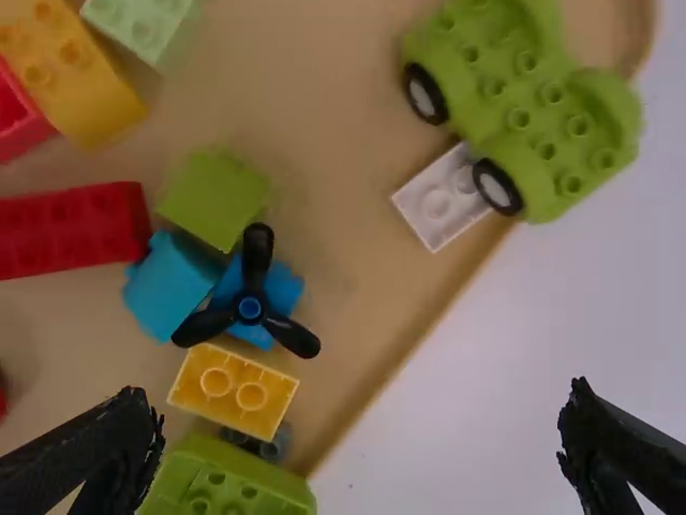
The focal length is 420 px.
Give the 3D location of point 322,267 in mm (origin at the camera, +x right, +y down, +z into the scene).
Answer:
(-14, 3, 197)

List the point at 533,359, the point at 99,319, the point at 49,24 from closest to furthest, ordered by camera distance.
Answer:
the point at 49,24 → the point at 99,319 → the point at 533,359

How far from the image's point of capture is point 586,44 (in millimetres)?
187

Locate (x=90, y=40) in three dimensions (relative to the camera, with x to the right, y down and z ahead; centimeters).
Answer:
(-9.7, -8.2, 15.4)

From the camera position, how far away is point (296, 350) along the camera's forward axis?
0.568ft

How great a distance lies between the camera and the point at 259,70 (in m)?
0.180

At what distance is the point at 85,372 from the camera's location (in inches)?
7.72

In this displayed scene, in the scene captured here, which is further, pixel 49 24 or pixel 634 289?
pixel 634 289

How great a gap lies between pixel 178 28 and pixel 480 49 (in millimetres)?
117

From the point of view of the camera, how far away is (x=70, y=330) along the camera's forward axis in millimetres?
193

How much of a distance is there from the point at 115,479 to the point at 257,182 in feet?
0.370

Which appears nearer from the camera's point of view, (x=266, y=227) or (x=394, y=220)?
(x=266, y=227)

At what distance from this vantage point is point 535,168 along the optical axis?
0.531 feet

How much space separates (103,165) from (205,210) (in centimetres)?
6.4

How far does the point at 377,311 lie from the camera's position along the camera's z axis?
0.662 feet

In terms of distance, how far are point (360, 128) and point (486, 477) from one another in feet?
0.633

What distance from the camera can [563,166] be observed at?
16.5cm

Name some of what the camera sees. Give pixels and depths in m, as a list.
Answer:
- red block (75, 230): 0.165 m
- white block (440, 200): 0.186 m
- larger yellow-orange block (70, 70): 0.155 m
- black propeller (249, 309): 0.168 m
- small yellow block (234, 390): 0.179 m
